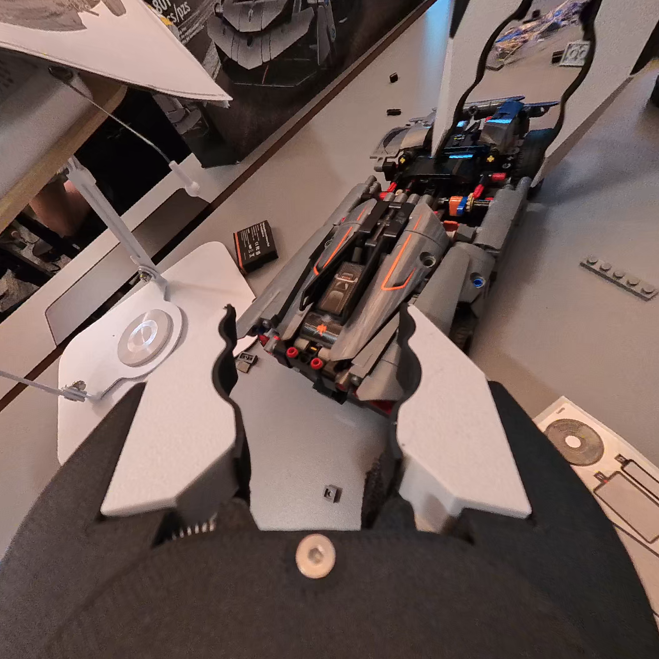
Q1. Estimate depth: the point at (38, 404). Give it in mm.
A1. around 320 mm

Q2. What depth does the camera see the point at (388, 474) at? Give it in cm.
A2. around 18.1 cm

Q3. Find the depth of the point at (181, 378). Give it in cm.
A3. around 8.8 cm

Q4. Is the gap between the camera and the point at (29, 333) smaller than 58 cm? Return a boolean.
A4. true

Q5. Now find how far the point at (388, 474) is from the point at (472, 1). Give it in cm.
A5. around 25.8 cm

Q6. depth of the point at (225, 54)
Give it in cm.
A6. around 36.0 cm

